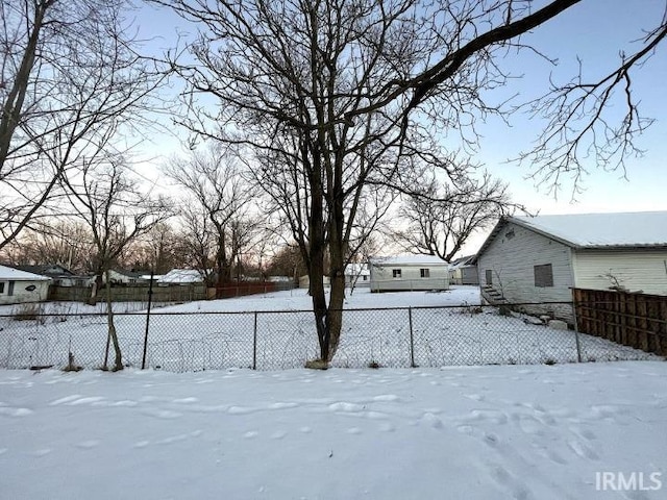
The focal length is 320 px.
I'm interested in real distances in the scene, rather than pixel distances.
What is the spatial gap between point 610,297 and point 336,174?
8225mm

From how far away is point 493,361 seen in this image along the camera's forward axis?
609 cm

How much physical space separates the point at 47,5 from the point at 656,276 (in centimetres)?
1693

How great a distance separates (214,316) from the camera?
1506 cm

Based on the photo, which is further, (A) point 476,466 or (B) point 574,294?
(B) point 574,294

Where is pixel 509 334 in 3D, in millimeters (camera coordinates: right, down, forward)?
(5224, 2527, 9422)

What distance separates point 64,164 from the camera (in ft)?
16.0

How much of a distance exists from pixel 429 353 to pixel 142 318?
14.1 metres

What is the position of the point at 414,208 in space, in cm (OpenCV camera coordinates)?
(221, -112, 865)

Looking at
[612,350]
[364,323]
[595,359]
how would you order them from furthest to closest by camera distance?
[364,323] > [612,350] > [595,359]

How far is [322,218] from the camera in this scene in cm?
868

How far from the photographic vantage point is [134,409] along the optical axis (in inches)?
147

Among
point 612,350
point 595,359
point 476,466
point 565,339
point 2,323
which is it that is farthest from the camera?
point 2,323

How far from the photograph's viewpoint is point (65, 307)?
23.6 m

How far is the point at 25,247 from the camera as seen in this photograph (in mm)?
5656

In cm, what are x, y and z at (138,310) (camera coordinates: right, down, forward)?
(-1199, 374, 1944)

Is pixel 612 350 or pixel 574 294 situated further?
pixel 574 294

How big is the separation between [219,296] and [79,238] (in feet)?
83.1

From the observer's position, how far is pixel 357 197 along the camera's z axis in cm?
891

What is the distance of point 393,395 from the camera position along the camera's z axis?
4133 mm

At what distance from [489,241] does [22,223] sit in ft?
62.3

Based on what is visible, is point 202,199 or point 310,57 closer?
point 310,57

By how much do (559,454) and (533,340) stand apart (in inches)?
273
